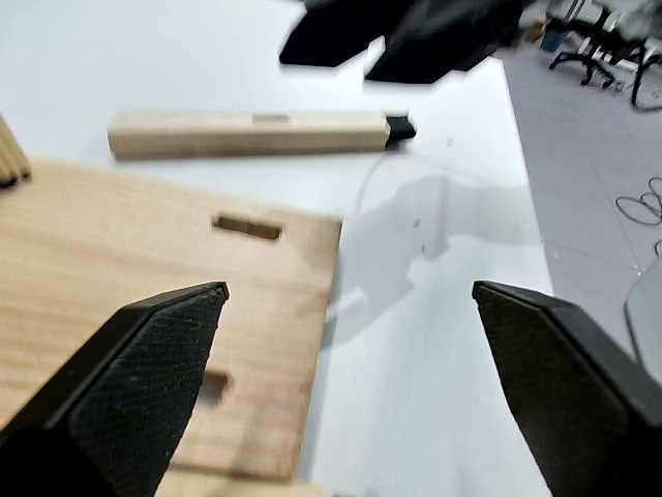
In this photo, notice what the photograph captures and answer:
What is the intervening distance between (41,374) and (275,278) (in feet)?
0.326

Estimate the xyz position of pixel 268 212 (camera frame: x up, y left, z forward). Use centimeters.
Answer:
(3.5, 4.5, 19.5)

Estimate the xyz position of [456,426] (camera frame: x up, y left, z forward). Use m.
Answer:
(-0.079, -0.058, 0.158)

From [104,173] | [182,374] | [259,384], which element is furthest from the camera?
[104,173]

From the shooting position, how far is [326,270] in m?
0.175

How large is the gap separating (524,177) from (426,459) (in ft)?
0.948

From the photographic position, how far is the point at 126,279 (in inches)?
5.90

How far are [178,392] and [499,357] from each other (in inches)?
3.16

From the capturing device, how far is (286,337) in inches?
5.76

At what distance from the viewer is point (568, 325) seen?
6.2 centimetres

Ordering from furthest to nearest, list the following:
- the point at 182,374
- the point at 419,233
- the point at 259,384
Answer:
the point at 419,233, the point at 259,384, the point at 182,374

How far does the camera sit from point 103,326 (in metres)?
0.062

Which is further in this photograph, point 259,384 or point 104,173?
point 104,173

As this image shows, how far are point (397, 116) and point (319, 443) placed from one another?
0.287 meters

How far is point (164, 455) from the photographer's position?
0.066 meters

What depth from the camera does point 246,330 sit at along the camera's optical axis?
0.145 meters

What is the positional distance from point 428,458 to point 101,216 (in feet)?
0.682

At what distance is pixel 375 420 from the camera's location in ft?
0.502

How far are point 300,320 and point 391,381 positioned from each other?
0.060m

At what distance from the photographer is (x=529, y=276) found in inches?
9.23

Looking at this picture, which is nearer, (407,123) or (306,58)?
(306,58)

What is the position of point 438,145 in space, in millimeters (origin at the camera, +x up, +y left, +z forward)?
(130, -102, 330)
